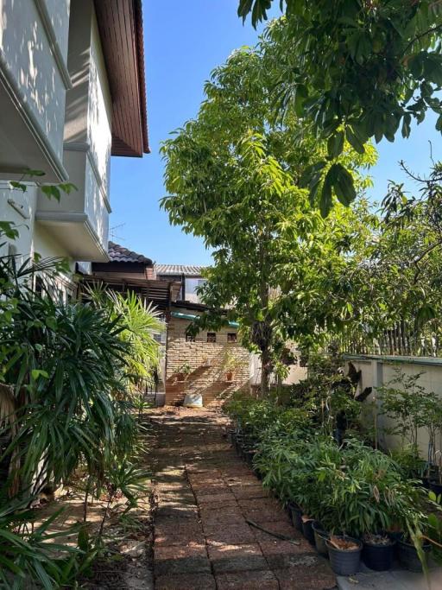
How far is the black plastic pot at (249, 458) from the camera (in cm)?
657.8
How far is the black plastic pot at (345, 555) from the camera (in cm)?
338.1
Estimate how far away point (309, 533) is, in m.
3.911
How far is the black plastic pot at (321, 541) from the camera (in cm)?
366.4
